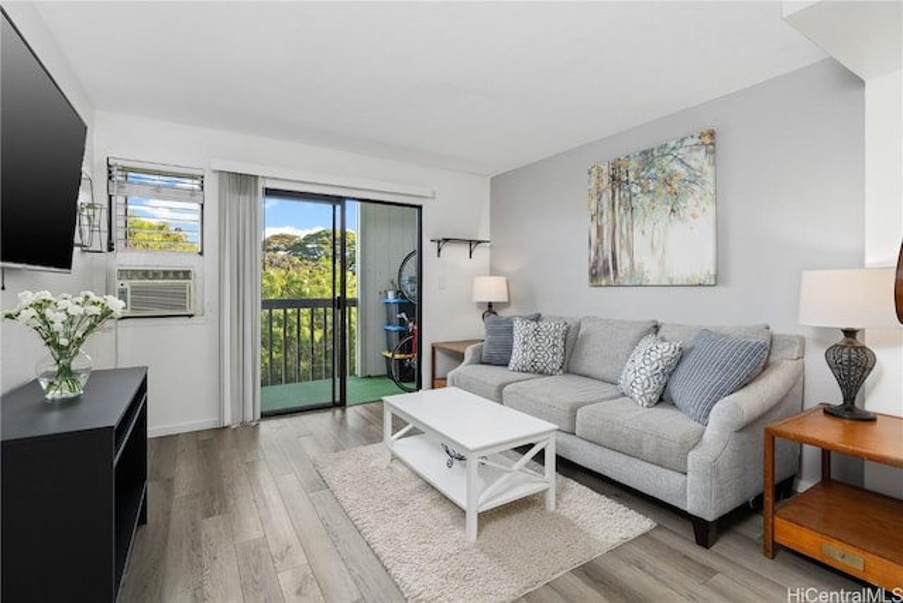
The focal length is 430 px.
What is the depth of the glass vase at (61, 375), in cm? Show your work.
Edges: (36, 370), (91, 370)
True size ≈ 19.7 cm
Apparent size = 91 − 36 = 55 px
Depth = focal length × true size ÷ apparent size = 430 × 19.7 ÷ 55 = 154.0 cm
